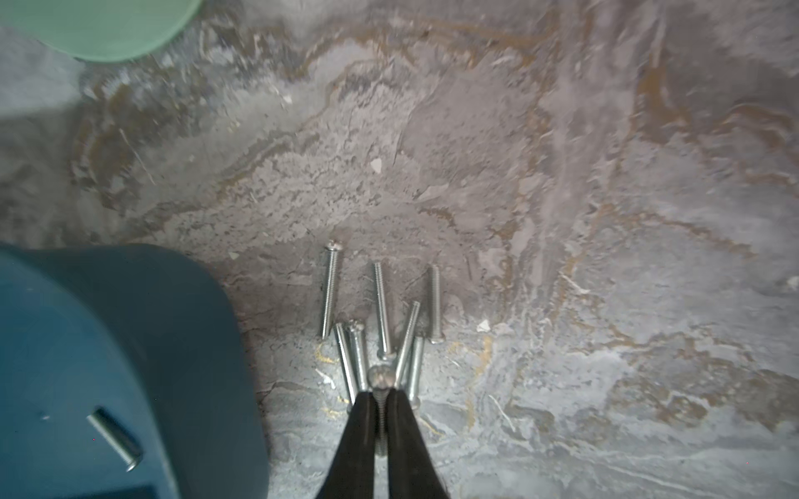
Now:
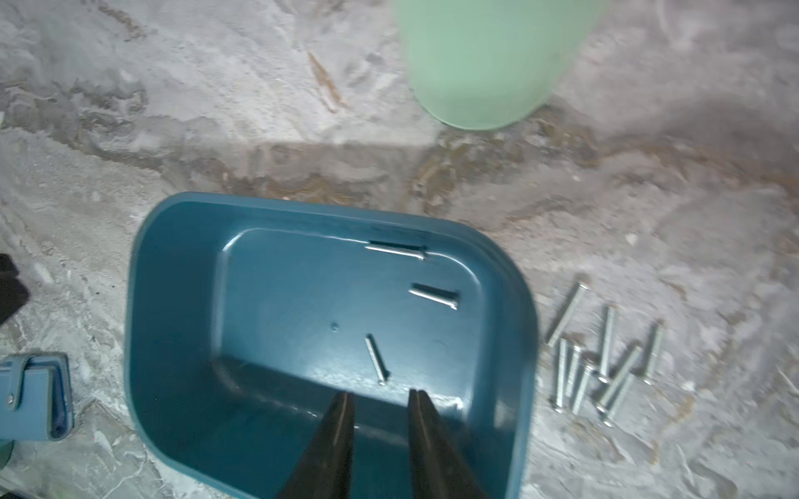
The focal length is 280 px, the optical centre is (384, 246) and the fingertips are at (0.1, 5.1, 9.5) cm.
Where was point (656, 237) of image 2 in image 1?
[403, 155]
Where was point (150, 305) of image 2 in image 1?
out of view
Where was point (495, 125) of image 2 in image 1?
[154, 43]
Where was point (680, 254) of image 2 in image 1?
[433, 169]
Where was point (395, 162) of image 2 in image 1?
[34, 142]
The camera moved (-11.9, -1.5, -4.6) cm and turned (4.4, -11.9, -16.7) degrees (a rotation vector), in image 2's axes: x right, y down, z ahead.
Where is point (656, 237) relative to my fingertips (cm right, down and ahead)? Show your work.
Same point in image 1: (403, 155)
Lens distortion: small
Corrected for the turn = (403, 155) rotated by (-4.4, 11.9, 16.7) degrees = (485, 192)
Shift in x = 485 - 656 = -171 px
Pixels from centre = 485 - 384 = 101 px
Depth = (focal length * move right - pixels from centre * move ahead) / shift = (280 * (-11.9) - 101 * (-4.6)) / (-171) = (-3332 - (-464.6)) / (-171) = -2867.4 / (-171) = 16.8 cm
Right of the camera = (x - centre x) * depth / focal length = (656 - 384) * 16.8 / 280 = 16.3 cm
Down from the camera = (y - centre y) * depth / focal length = (237 - 246) * 16.8 / 280 = -0.5 cm
From the fingertips = (right, down, depth) - fingertips = (16.3, -0.5, 16.8) - (0.1, 5.1, 9.5) = (16.2, -5.6, 7.3) cm
Between the fingers? no
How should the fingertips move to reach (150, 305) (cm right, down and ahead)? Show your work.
Same point in image 1: out of view, so can't triangulate
Depth by eye ~ 19.1 cm
Right of the camera ~ -15.9 cm
Down from the camera ~ 3.7 cm
From the fingertips = (right, down, depth) - fingertips = (-15.9, 3.7, 19.1) - (0.1, 5.1, 9.5) = (-16.0, -1.4, 9.6) cm
Between the fingers? no
